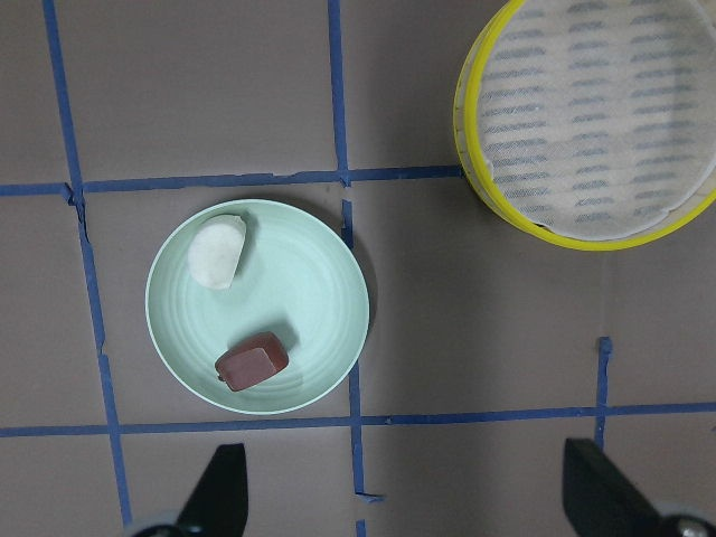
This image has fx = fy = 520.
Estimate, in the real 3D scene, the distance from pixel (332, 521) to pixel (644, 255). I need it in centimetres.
40.1 centimetres

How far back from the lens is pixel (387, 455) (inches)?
20.4 inches

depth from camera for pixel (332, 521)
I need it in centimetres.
53.4 centimetres

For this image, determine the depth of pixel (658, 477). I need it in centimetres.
52.1 centimetres

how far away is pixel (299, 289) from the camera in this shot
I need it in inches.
18.9 inches

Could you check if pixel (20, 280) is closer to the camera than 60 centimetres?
Yes

